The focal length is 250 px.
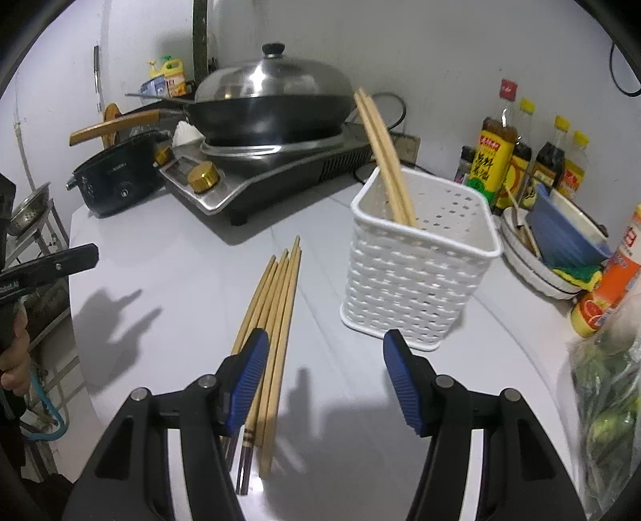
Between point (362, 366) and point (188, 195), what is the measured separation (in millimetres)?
286

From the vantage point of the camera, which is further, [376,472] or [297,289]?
[297,289]

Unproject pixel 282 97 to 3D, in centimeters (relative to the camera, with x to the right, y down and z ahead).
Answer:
(-5.4, -21.9, 25.8)

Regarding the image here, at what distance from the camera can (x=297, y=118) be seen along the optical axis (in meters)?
0.297

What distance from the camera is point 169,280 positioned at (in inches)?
9.91

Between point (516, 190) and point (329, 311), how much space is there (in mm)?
420

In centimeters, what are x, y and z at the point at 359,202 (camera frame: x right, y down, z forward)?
(2.3, -4.2, 15.2)

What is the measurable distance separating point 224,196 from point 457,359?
0.293 metres

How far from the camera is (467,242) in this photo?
0.195 meters

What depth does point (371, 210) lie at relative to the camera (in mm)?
188

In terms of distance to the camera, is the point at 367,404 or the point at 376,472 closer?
the point at 376,472

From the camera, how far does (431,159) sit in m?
0.498

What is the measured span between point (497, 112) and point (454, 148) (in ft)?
0.459

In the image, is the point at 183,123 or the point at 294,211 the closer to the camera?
the point at 294,211

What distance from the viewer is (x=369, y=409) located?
0.539 feet

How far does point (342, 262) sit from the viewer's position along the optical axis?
282mm

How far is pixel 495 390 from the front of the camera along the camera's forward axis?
16.4 centimetres
